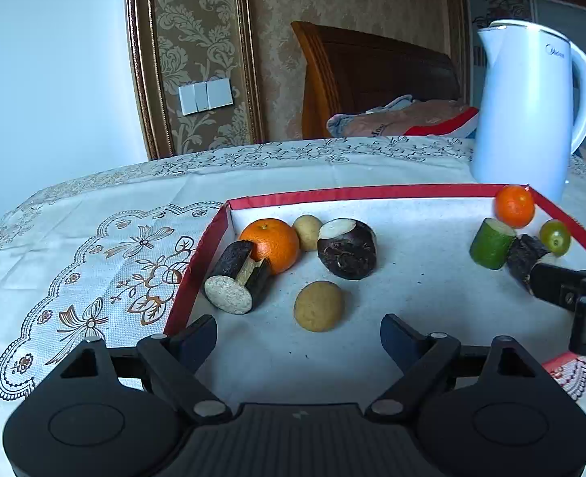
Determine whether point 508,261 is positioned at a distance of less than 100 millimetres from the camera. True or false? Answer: false
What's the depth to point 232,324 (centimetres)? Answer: 17.9 centimetres
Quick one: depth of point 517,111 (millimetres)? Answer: 266 millimetres
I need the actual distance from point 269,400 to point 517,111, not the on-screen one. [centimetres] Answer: 38.7 centimetres
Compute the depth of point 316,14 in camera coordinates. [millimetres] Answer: 1037 millimetres
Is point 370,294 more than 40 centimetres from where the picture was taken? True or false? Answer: false
